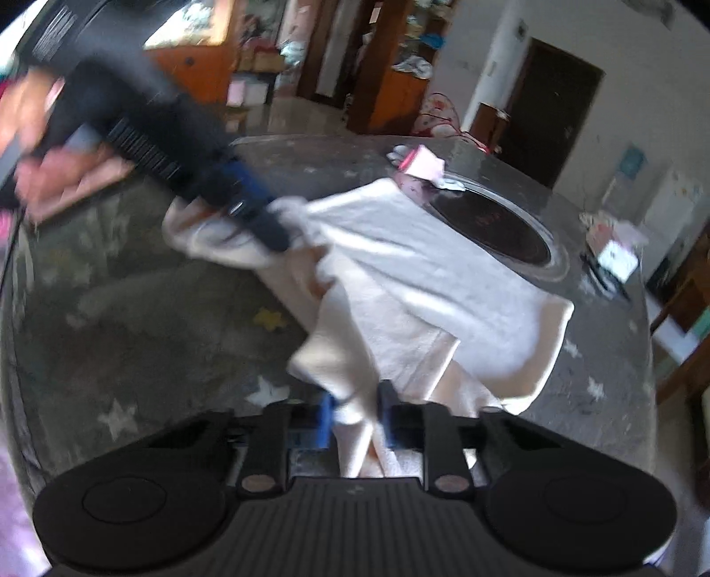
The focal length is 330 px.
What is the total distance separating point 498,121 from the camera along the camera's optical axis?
3.357 meters

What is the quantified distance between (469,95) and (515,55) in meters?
1.128

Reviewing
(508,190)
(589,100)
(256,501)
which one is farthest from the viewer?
(589,100)

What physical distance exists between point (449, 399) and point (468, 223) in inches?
13.06

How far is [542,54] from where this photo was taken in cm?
284.3

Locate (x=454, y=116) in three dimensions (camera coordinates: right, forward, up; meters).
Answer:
(1.151, 3.232, 2.194)

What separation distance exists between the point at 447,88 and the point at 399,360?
404.0 centimetres

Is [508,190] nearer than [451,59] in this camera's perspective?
Yes

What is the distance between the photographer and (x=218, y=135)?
6.70 inches

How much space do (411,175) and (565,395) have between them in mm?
422

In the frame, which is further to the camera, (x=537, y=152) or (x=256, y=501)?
(x=537, y=152)

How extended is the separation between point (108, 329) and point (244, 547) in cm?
20.0

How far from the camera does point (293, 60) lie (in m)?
3.705

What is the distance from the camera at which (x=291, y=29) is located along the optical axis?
3393 millimetres

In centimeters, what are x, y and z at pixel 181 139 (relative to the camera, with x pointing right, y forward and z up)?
(-7.3, 11.2, 7.1)

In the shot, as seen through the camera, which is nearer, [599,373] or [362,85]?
[599,373]

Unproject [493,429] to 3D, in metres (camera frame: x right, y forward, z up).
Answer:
(0.035, 0.073, -0.031)

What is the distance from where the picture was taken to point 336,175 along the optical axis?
43.7 cm

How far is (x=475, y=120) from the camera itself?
10.983ft

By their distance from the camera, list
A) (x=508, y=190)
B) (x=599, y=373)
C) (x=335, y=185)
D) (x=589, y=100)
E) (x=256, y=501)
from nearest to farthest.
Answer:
(x=256, y=501), (x=599, y=373), (x=335, y=185), (x=508, y=190), (x=589, y=100)

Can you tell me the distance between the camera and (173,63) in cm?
136.1

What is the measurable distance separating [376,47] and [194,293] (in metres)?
3.639

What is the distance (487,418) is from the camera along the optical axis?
0.080m
